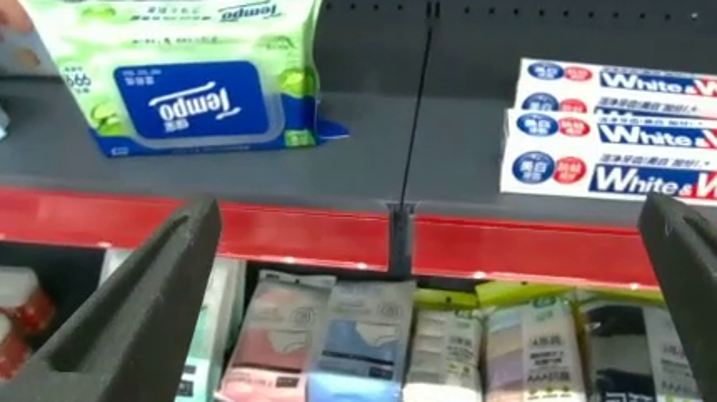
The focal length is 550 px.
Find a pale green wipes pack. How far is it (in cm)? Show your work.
Pixel: (179, 74)
Edges: (60, 78), (314, 63)
Apparent size = √((314 − 60)² + (78 − 63)²) = 254 px
True size ≈ 16.9 cm
Distance from the camera = focal length × true size ÷ apparent size = 550 × 16.9 ÷ 254 = 36.6 cm
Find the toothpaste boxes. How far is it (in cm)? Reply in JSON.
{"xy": [682, 132], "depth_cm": 33.1}
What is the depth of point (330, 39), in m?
0.541
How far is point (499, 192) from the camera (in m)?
0.358
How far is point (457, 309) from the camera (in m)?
0.778
